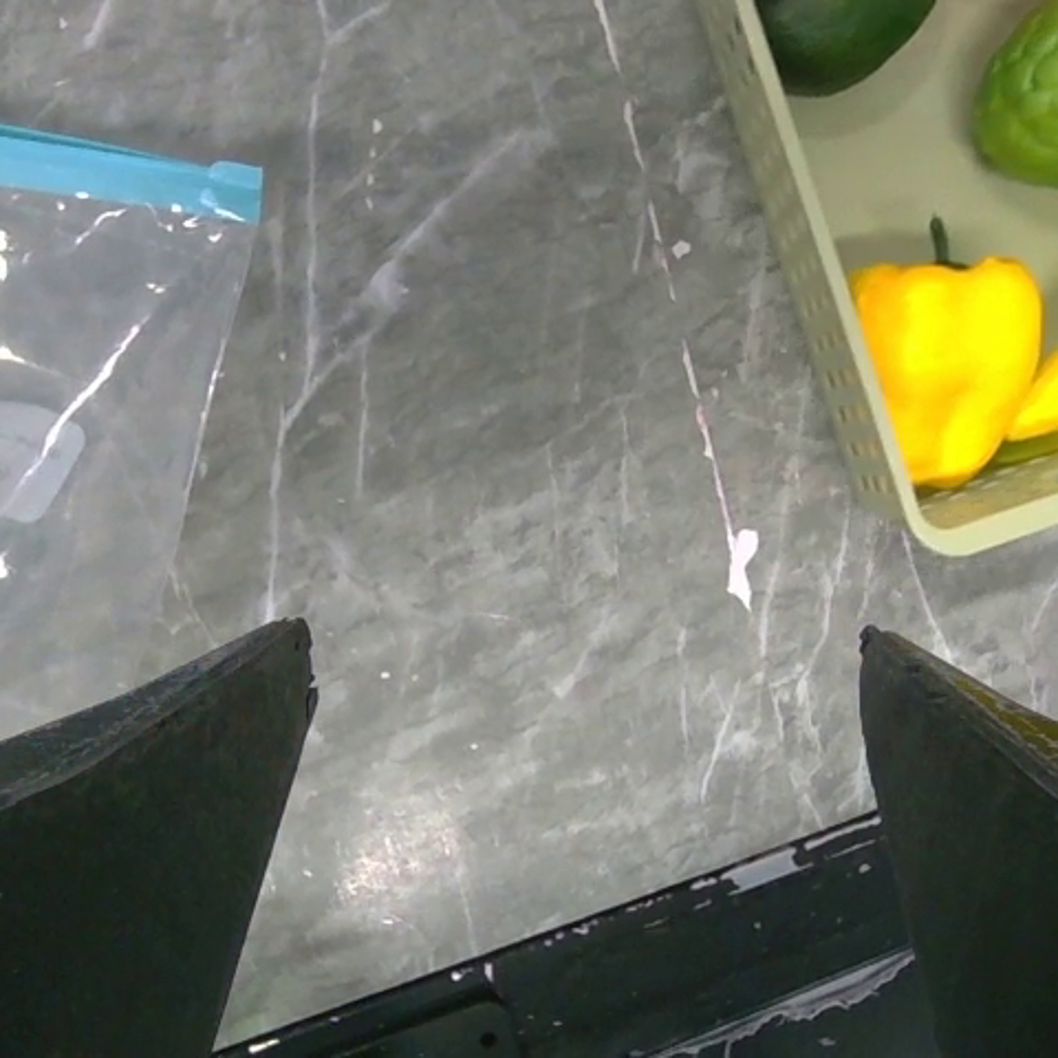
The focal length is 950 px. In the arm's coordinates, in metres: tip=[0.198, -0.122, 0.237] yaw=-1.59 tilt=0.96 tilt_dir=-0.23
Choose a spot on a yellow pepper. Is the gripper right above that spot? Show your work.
Yellow pepper: pixel (948, 314)
Spot straight below the gripper: (435, 603)
Gap right in the picture: about 0.171 m
Gap up in the picture: about 0.106 m
Picture right, in the arm's axes = (cos(yaw), sin(yaw)) = (cos(-1.59), sin(-1.59)) = (-0.019, -1.000)
Picture up, in the arm's axes = (-sin(yaw), cos(yaw)) = (1.000, -0.019)
Move = gap right * picture right + gap up * picture up = 0.171 * (-0.019, -1.000) + 0.106 * (1.000, -0.019) = (0.103, -0.173) m
Goal = tip + move = (0.198, -0.122) + (0.103, -0.173) = (0.301, -0.295) m
Distance to move = sqrt(0.103^2 + (-0.173)^2) = 0.201 m
Lined up (within 0.02 m)? 0.201 >= 0.02, so no
